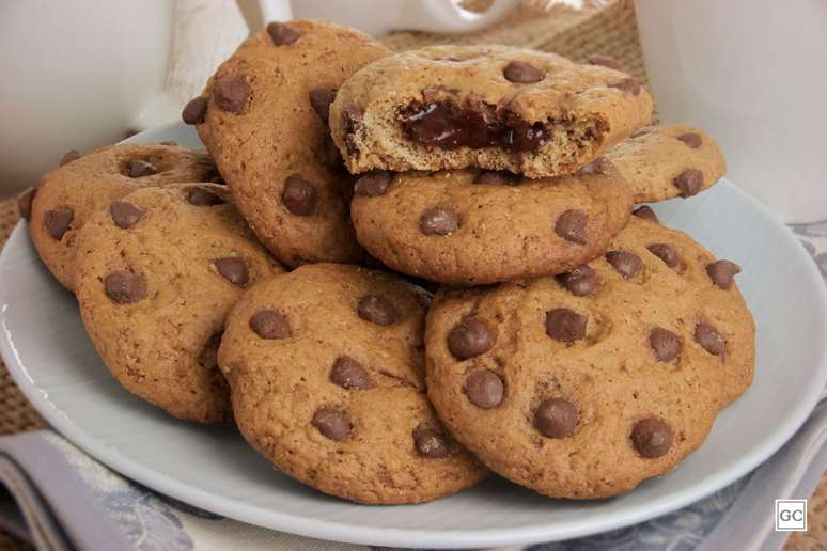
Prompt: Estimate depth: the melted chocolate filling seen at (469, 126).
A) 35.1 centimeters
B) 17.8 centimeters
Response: A) 35.1 centimeters

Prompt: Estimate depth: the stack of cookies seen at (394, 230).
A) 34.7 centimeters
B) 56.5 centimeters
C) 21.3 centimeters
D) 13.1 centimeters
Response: A) 34.7 centimeters

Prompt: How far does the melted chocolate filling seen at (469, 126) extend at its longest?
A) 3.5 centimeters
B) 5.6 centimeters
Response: A) 3.5 centimeters

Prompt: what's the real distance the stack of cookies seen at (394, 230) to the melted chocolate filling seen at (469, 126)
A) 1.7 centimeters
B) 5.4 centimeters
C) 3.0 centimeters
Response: C) 3.0 centimeters

